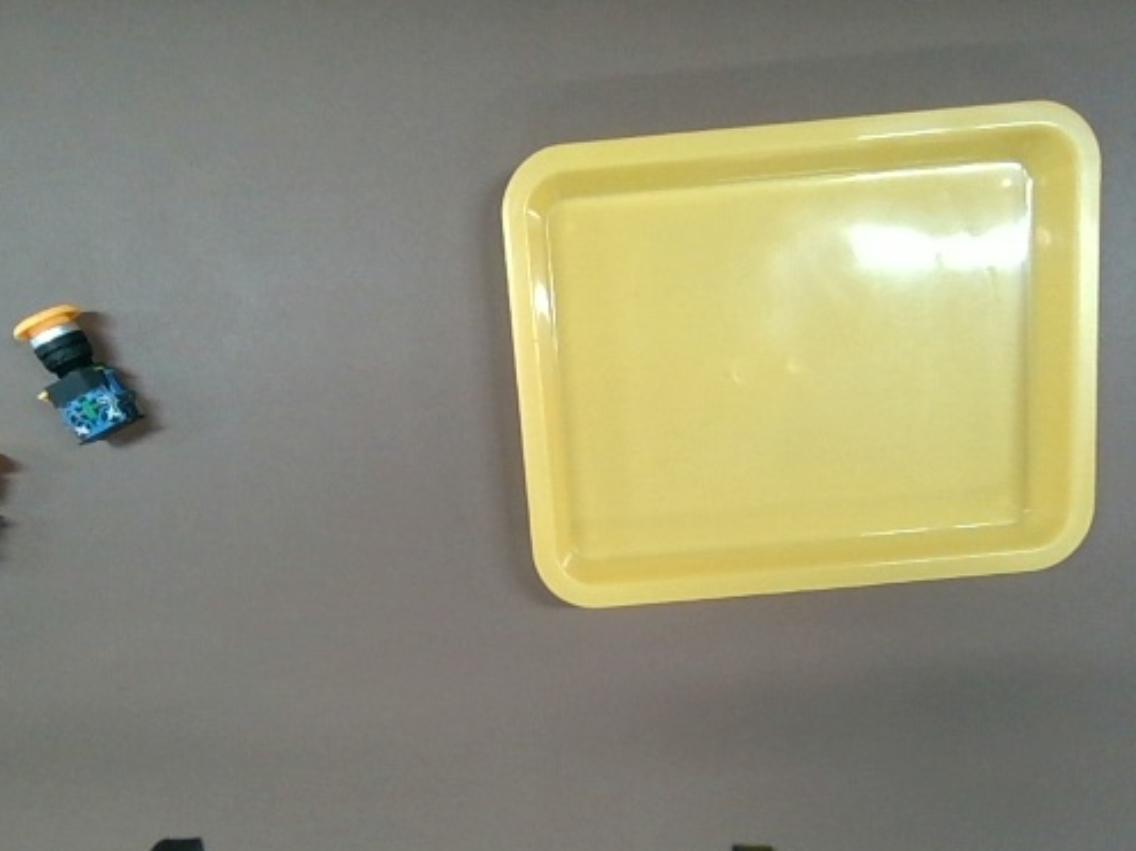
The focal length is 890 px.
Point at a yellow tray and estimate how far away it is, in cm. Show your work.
Pixel: (808, 340)
Endpoints: (519, 381), (1095, 330)
Apparent size = sqrt((1095 - 519)^2 + (381 - 330)^2) = 578 px
Physical size ≈ 33.5 cm
Depth = focal length * physical size / apparent size = 890 * 33.5 / 578 = 51.6 cm
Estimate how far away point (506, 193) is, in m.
0.495
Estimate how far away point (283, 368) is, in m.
0.541
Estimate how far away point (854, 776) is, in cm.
58.0
